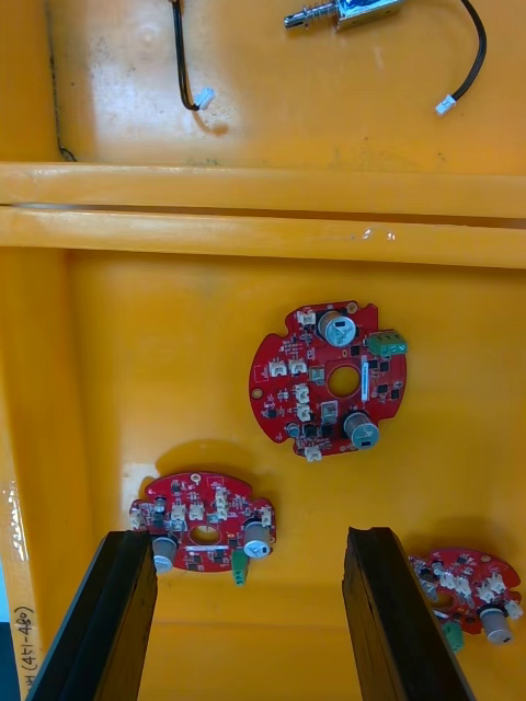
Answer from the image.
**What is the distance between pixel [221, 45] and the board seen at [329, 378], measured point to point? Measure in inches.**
My estimate is 7.0 inches.

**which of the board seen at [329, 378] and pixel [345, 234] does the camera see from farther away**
The board seen at [329, 378], it's more distant.

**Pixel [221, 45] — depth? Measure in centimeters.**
The camera is 20.4 centimeters from pixel [221, 45].

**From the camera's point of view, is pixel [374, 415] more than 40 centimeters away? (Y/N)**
N

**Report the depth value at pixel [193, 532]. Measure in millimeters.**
The camera is 279 millimeters from pixel [193, 532].

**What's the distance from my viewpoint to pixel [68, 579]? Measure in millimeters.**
257 millimeters.

